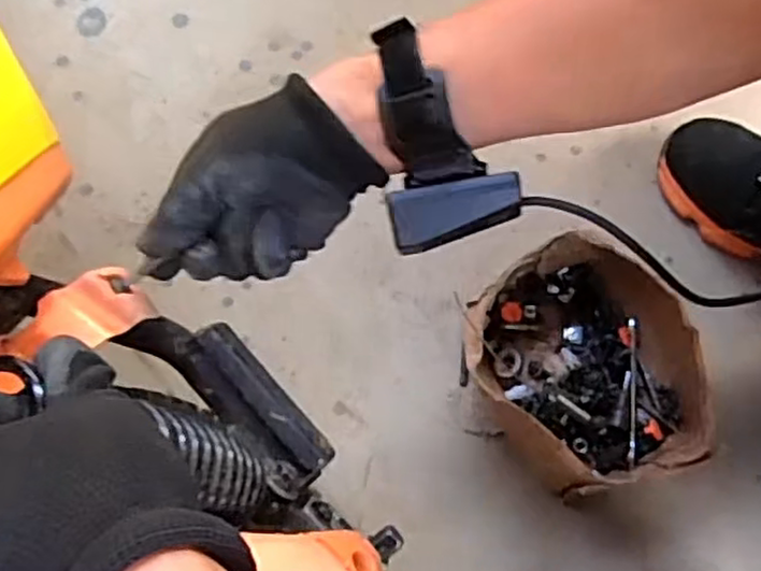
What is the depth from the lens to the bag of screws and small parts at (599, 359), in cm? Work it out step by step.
Edges: (536, 249), (680, 469)
Actual size parallel to the image plane: about 22.4 cm
Apparent size = sqrt((680 - 536)^2 + (469 - 249)^2) = 263 px
Focal length: about 730 px
Distance = focal length * actual size / apparent size = 730 * 22.4 / 263 = 62.2 cm
